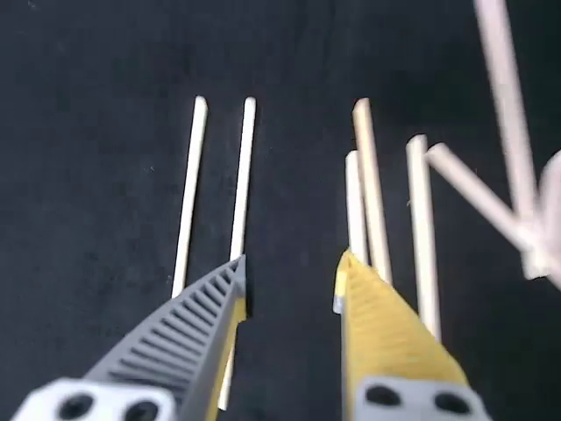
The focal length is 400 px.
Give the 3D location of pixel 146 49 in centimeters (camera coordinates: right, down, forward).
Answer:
(-6.6, -8.2, 21.1)

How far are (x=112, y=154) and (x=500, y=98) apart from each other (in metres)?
0.21

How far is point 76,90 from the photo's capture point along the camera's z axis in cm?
21.9

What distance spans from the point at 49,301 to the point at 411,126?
9.33 inches

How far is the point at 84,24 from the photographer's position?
0.21m

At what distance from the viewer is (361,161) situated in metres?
0.21

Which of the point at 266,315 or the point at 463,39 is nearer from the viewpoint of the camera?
the point at 463,39

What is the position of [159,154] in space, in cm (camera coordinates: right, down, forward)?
(-6.2, -2.8, 22.2)

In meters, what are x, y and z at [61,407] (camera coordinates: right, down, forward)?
(-0.037, 0.036, 0.071)

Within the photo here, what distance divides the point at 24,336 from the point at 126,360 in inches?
8.59

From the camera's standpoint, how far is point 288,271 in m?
0.23

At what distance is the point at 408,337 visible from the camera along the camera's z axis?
0.311 feet

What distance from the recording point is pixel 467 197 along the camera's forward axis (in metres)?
0.21

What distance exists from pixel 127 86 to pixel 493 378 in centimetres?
26.7

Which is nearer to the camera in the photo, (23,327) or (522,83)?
(522,83)

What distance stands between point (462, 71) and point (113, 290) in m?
0.23

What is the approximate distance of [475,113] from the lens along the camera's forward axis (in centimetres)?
20.3

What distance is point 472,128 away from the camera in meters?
0.20

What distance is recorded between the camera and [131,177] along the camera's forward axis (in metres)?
0.23

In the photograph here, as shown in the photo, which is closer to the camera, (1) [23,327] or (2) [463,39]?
(2) [463,39]

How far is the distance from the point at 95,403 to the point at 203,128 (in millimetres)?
163
